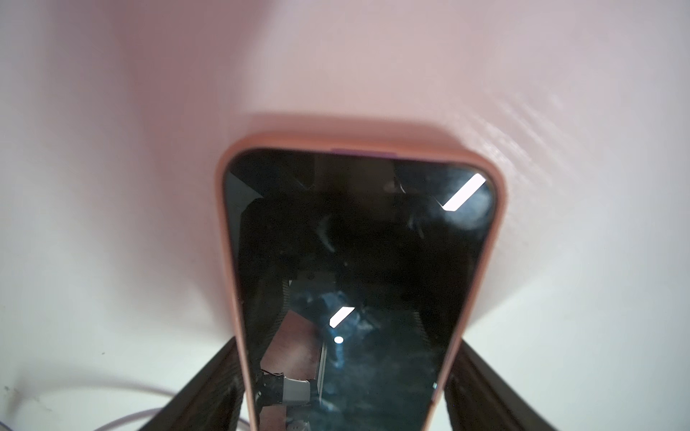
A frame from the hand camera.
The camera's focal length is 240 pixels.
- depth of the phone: 0.080 metres
